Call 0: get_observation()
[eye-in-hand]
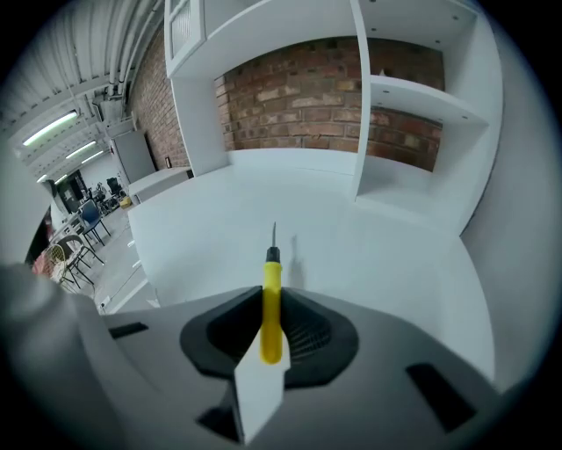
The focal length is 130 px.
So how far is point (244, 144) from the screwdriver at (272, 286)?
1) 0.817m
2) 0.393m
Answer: 1)
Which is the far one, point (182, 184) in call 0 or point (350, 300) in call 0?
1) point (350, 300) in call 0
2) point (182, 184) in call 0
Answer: 2)
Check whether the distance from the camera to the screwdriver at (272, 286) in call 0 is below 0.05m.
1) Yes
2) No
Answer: 2)
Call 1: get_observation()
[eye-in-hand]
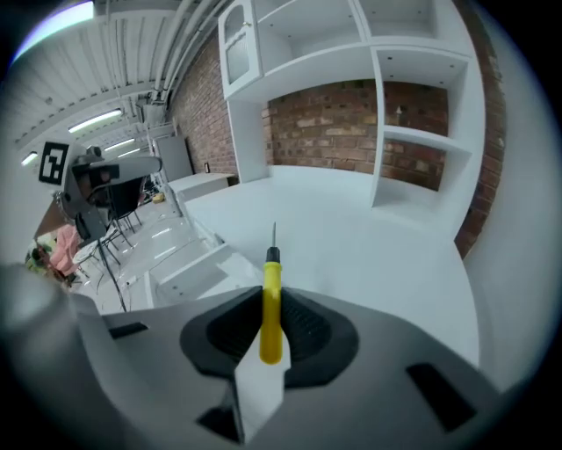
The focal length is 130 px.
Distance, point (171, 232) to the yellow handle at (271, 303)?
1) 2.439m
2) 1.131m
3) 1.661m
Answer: 1)
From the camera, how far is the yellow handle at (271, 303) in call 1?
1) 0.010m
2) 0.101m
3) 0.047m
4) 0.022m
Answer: 2)
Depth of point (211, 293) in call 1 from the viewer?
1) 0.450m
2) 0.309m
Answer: 2)
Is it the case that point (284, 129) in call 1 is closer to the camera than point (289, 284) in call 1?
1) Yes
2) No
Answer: 2)
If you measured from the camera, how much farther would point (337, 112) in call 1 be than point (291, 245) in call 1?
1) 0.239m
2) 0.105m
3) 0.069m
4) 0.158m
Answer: 1)
